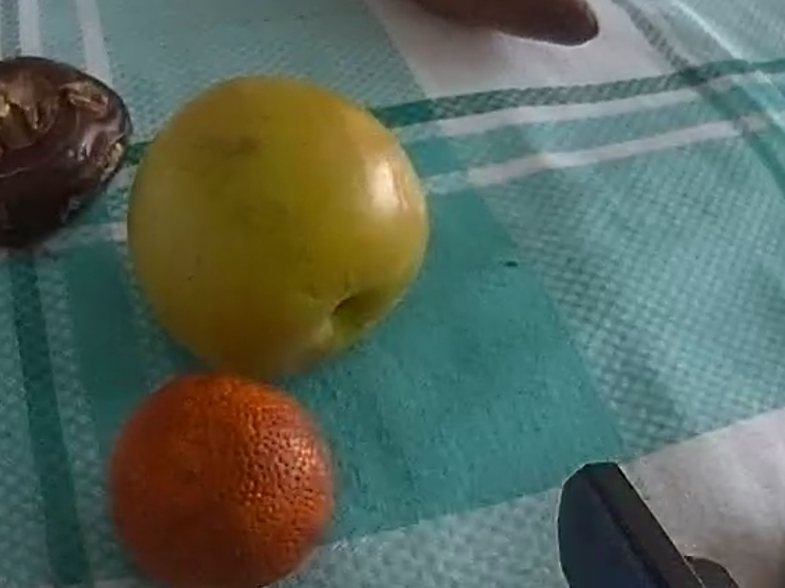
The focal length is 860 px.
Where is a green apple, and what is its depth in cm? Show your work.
Location: (279, 220)
Edge pixels: (175, 339), (365, 112)
Apparent span = √((365 - 175)² + (339 - 112)²) = 296 px
True span ≈ 4.7 cm
Depth = focal length · true span / apparent span = 860 · 4.7 / 296 = 13.7 cm
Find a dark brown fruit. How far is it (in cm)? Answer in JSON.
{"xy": [23, 140], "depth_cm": 16.1}
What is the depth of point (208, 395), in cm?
11.8
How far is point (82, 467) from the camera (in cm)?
13.7
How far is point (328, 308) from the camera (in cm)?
13.3
